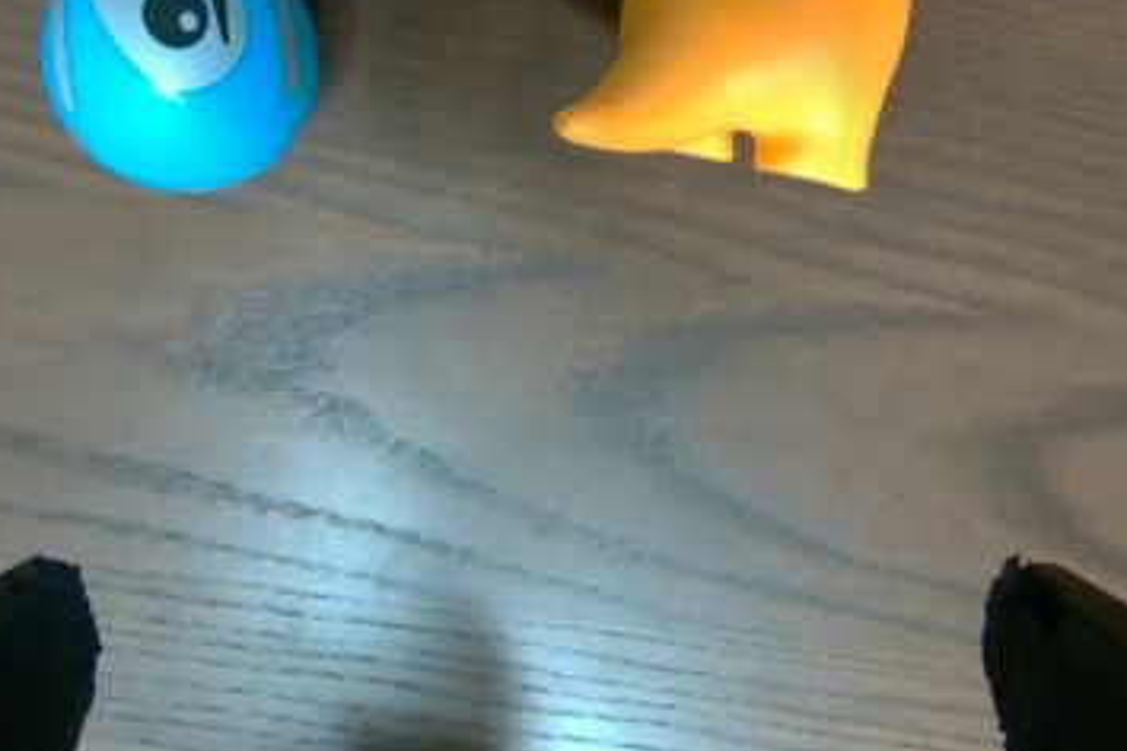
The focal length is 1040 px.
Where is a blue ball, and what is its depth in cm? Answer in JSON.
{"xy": [179, 30], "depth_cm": 20.5}
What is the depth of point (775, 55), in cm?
20.9
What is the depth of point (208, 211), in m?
0.266
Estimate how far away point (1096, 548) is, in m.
0.287
